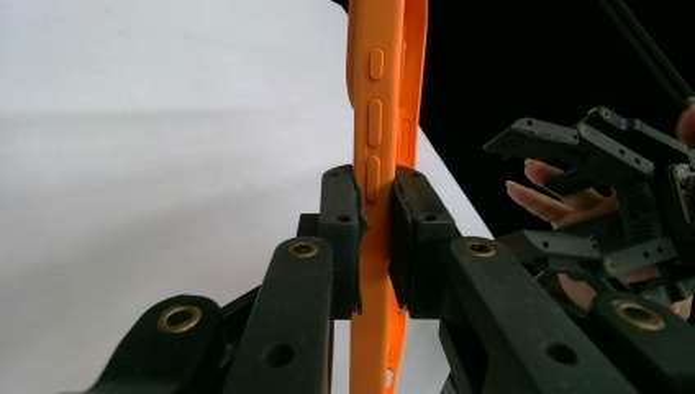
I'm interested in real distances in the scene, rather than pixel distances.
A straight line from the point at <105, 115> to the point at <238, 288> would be 130 mm long.
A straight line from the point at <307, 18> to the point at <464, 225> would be 359 mm long.
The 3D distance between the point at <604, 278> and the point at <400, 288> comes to 128 mm.
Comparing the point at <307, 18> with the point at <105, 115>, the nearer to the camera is the point at <105, 115>.
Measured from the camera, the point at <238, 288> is 218 mm away.
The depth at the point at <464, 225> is 510 mm.
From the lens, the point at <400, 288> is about 93 mm away.
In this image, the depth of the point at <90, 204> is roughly 182 mm.
